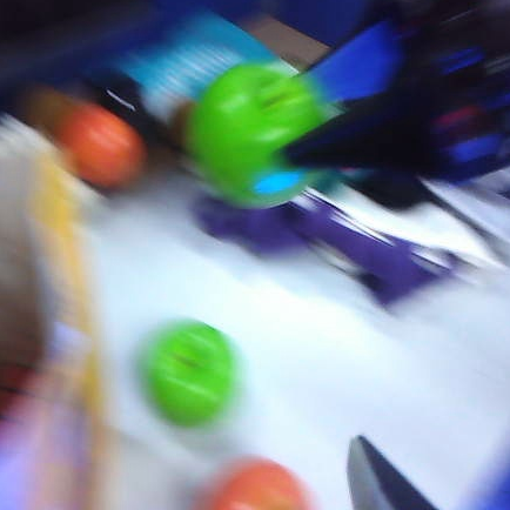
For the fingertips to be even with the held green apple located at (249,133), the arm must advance 20.0 centimetres.
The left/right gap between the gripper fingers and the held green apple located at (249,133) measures 3.5 centimetres right.
